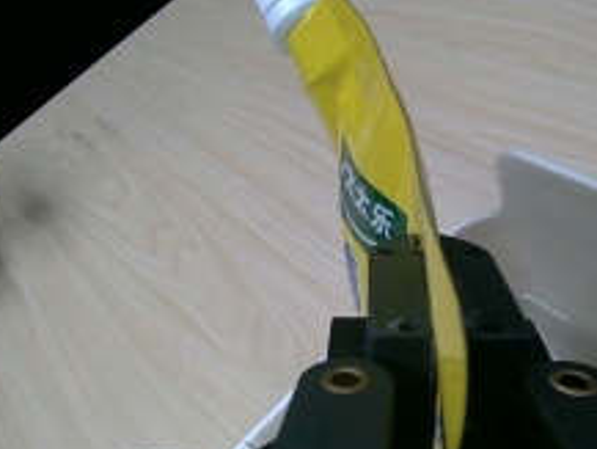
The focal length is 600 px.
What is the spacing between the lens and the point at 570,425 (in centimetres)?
5.8

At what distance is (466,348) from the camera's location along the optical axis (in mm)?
73

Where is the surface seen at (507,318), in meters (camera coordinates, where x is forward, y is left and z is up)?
(0.077, -0.028, -0.012)

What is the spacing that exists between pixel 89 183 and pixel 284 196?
0.215 m

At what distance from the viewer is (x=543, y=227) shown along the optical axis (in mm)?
226

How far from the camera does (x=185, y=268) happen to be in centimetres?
40.4

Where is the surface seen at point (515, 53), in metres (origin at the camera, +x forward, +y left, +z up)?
(0.385, -0.144, 0.113)

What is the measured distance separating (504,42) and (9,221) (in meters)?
0.444

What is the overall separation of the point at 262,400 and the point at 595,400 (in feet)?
0.856

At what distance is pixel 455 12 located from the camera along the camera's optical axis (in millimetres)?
446

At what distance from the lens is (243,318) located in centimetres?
35.1

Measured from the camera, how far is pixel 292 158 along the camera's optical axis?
424mm

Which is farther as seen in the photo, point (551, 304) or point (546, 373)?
point (551, 304)

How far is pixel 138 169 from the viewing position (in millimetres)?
513

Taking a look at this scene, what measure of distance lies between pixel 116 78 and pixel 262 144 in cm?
27.5

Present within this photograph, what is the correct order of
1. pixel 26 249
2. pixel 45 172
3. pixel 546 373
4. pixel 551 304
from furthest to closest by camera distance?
pixel 45 172, pixel 26 249, pixel 551 304, pixel 546 373

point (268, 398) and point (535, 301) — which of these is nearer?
point (535, 301)

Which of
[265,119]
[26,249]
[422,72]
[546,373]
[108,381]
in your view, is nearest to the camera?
[546,373]

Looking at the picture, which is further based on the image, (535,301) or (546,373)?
(535,301)

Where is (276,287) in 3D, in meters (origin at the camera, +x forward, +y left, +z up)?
(0.353, 0.012, -0.037)

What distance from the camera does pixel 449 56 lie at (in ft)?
1.363

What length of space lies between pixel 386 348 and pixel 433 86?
1.161 ft

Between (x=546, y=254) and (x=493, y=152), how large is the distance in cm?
11.7
